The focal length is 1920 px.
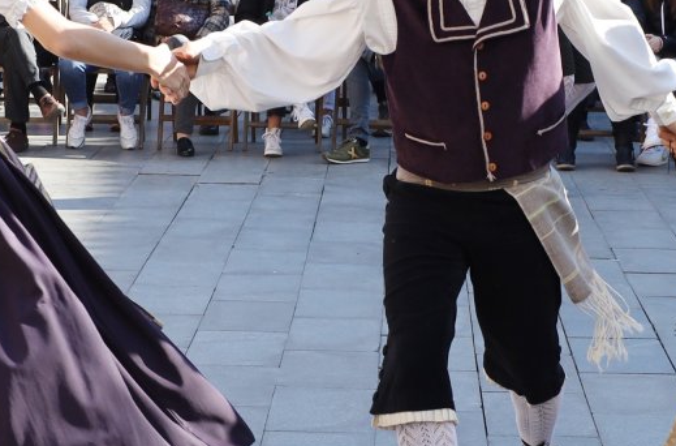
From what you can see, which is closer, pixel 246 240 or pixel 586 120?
pixel 246 240

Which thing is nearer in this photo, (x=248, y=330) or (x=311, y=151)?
(x=248, y=330)

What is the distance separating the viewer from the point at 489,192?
182 inches

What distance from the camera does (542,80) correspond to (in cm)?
460

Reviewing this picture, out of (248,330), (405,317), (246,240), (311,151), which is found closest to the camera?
(405,317)

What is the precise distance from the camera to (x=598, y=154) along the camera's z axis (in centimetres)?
1258

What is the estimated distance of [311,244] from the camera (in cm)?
936

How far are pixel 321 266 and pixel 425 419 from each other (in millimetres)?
4287

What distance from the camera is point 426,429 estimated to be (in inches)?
180

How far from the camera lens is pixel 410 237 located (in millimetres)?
4642

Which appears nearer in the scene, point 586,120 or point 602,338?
point 602,338

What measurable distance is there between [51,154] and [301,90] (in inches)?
305

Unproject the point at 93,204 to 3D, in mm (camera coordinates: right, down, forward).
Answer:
(-1321, -102, 10421)

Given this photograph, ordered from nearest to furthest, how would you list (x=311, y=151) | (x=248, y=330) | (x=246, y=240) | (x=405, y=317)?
(x=405, y=317)
(x=248, y=330)
(x=246, y=240)
(x=311, y=151)

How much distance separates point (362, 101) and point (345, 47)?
25.1ft

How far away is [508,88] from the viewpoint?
4537 mm

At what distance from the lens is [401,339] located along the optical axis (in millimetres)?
4573

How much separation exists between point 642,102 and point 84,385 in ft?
5.11

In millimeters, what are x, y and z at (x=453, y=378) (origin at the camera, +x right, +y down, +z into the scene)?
(408, 547, 6755)

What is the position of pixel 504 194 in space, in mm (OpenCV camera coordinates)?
(401, -67, 4616)

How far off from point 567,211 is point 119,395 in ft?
4.01

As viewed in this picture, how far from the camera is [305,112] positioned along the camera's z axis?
1302 cm

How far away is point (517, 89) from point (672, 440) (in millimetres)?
967
